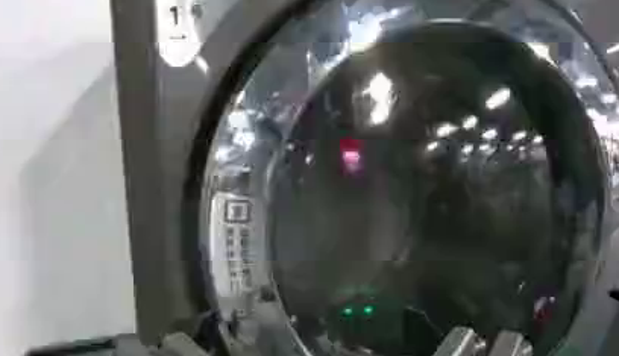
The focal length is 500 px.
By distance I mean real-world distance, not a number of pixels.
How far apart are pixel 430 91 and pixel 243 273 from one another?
1.000 ft

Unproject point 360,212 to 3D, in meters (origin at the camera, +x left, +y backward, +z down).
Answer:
(-0.059, -0.588, 0.041)

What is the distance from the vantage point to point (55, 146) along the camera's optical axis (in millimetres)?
1223

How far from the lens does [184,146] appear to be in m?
0.517

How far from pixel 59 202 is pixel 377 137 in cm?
95.5

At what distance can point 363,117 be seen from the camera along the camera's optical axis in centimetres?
58.6

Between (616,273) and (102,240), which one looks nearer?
(616,273)

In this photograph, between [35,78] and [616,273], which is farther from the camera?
[35,78]

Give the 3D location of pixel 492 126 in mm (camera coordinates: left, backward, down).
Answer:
(-222, -621, -62)

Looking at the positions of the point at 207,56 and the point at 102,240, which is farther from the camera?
the point at 102,240

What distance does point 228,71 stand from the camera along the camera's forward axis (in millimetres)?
520

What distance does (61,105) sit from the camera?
1.226m

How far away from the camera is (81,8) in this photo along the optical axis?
1236mm

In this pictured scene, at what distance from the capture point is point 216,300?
1.659 ft

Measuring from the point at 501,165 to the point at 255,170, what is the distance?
0.310m

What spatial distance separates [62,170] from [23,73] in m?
0.248

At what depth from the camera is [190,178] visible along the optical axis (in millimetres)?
520

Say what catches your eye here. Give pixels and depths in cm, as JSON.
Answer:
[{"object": "door", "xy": [413, 179], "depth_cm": 60.3}]
